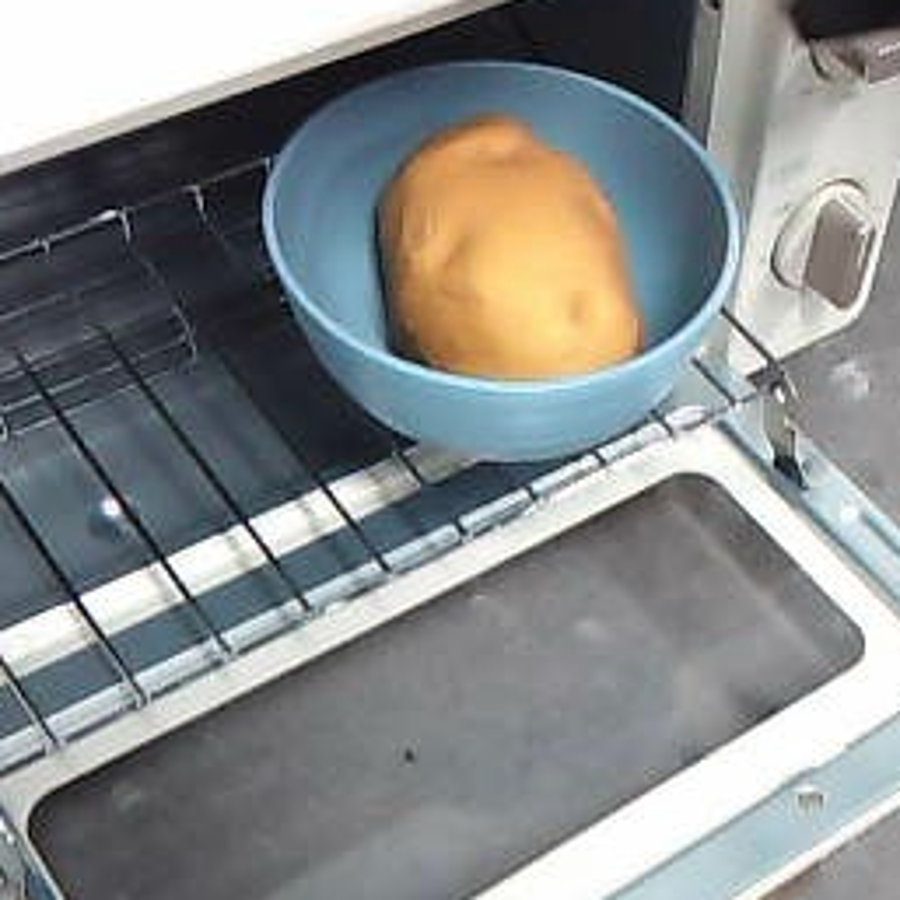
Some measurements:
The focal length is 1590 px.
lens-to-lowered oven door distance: 466 mm
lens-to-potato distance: 393 mm
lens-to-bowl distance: 414 mm
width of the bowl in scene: 116 mm
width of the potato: 60 mm
